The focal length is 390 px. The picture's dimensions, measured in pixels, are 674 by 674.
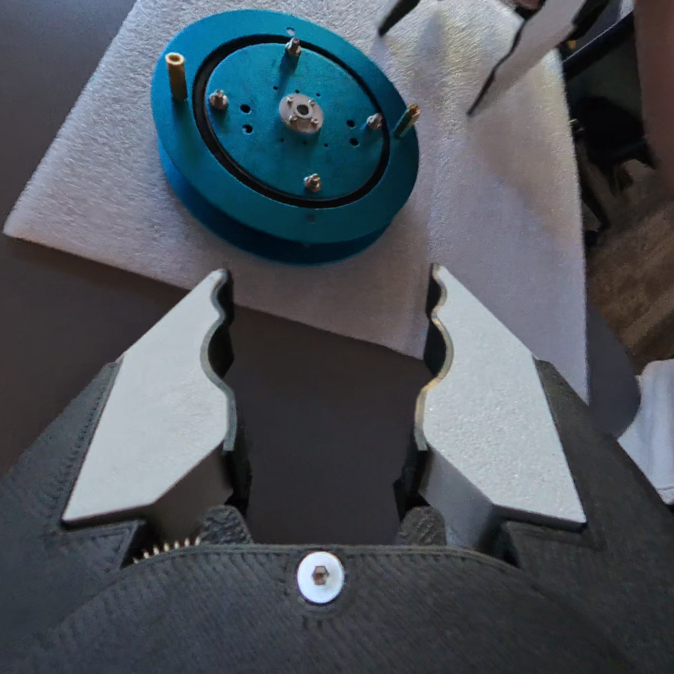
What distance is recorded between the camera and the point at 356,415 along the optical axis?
0.176m

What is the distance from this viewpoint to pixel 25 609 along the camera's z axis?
5.4 centimetres

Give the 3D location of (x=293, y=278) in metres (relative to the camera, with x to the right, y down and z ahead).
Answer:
(-0.020, -0.027, 0.177)

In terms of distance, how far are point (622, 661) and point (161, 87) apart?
0.644 ft

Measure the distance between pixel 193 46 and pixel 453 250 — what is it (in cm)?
15.5

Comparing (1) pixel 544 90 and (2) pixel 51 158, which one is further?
(1) pixel 544 90

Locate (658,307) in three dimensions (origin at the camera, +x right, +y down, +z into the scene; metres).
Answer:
(1.099, -0.109, 1.348)

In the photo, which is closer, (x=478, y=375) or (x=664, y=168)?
(x=478, y=375)

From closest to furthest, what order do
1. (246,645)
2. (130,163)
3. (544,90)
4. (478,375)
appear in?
(246,645) < (478,375) < (130,163) < (544,90)

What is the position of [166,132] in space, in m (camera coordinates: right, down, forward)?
(-0.066, -0.079, 0.144)

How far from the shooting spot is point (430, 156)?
0.219 metres

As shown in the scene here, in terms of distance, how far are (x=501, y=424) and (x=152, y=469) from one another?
0.210ft

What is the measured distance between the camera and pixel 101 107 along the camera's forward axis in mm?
164

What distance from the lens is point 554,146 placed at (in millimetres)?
259

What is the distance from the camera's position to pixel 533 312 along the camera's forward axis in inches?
8.66

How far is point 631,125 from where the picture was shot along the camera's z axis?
0.757m

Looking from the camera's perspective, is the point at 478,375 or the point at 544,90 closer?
the point at 478,375

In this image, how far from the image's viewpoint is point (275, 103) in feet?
0.537

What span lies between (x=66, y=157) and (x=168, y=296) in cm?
7.2

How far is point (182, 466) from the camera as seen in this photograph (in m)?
0.070

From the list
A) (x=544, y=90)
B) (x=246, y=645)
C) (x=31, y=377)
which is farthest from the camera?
(x=544, y=90)

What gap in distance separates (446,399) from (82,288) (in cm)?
14.3

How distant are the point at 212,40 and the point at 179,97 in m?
0.037
